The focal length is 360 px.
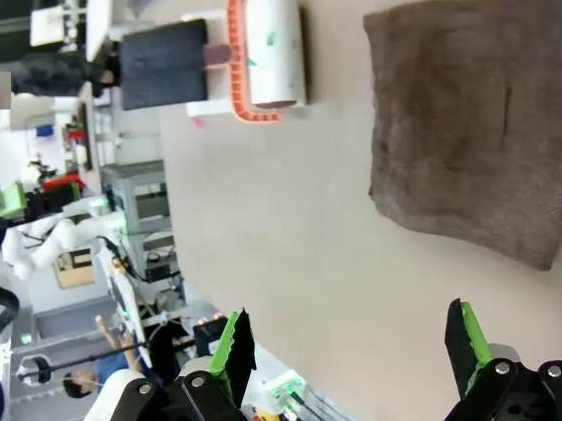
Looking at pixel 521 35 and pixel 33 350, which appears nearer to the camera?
pixel 521 35

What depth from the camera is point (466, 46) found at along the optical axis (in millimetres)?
193

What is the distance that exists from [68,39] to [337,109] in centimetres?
468.3

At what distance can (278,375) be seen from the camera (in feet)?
2.216

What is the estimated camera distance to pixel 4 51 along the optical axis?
379.1 cm

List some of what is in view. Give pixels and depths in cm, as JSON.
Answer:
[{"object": "cloth", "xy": [476, 120], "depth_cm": 20.1}]

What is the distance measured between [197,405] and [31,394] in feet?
14.932

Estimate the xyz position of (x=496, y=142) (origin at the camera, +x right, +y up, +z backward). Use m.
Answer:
(0.132, 0.041, -0.194)

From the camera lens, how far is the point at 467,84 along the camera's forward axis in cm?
20.0

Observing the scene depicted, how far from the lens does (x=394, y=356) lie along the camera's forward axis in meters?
0.307

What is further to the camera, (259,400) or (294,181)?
(259,400)

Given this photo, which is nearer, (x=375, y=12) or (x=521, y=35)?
(x=521, y=35)

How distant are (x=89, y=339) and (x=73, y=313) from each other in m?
0.632

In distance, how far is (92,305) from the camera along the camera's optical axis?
4.861 metres

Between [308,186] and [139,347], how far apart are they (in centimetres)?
212.5

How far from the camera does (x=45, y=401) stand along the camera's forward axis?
9.683ft

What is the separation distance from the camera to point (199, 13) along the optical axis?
0.318 metres

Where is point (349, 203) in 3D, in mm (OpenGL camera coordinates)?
(62, 6, -323)
